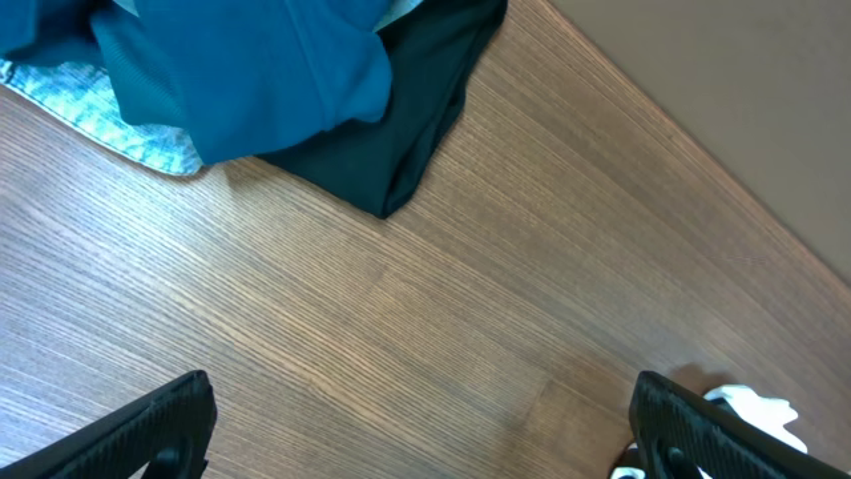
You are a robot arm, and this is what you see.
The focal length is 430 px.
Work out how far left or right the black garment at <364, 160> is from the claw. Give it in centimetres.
3.9 cm to the left
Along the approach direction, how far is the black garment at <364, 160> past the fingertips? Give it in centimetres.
20.2 cm
